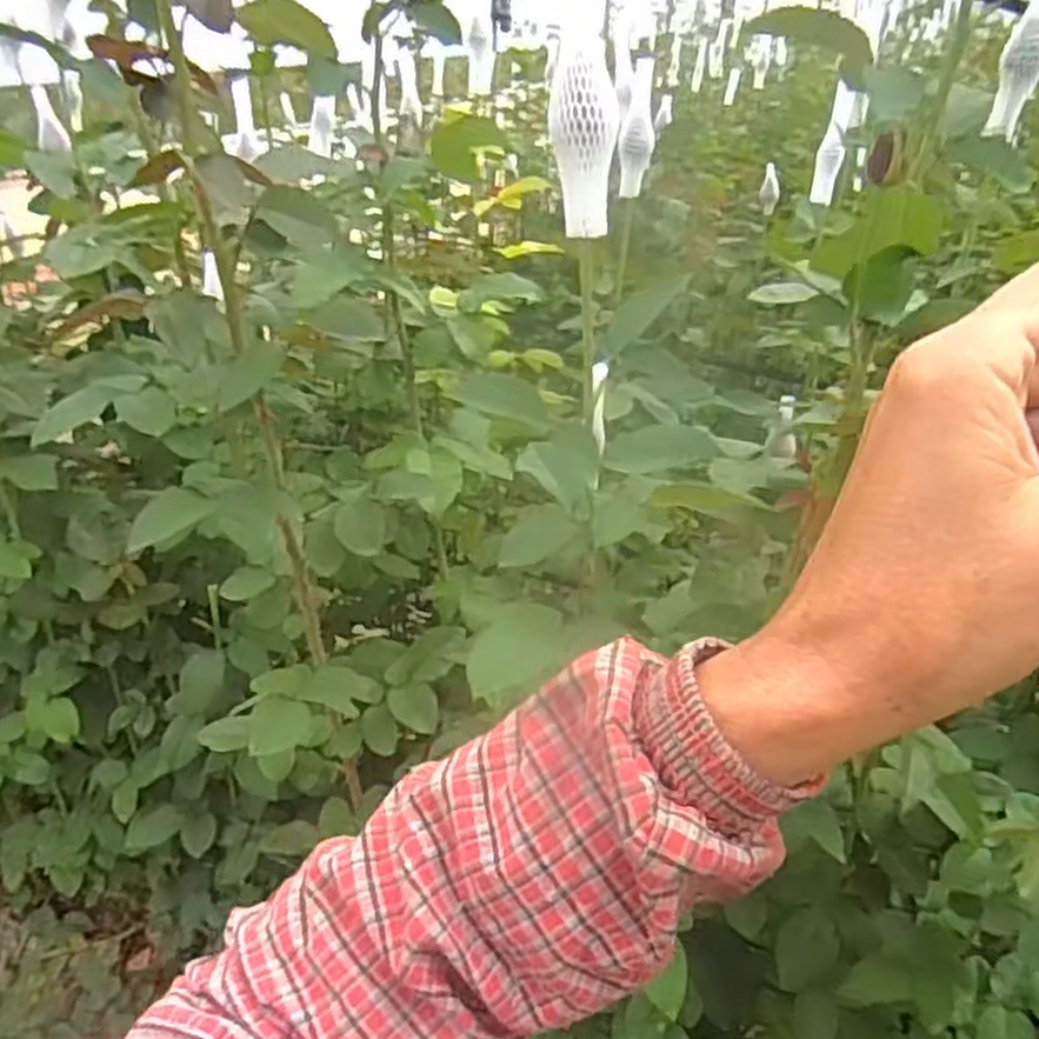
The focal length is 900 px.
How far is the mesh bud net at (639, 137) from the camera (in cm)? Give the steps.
Opposite edges: (637, 58), (637, 197)
True size ~ 11.1 cm
Size in pixels = 197 - 58 = 139 px
Depth = focal length * true size / size in pixels = 900 * 11.1 / 139 = 71.9 cm
